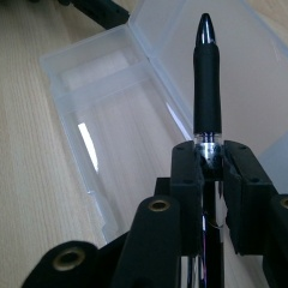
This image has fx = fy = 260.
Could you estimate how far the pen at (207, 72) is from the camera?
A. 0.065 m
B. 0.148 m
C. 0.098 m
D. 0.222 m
C
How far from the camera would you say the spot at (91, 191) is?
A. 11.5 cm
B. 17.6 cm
B
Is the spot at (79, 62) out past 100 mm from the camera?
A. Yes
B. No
A
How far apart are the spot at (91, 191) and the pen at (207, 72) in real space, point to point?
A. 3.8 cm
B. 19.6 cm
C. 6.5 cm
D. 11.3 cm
D
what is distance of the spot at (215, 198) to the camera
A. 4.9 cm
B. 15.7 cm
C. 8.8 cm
C
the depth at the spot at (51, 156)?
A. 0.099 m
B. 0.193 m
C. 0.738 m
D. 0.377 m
B
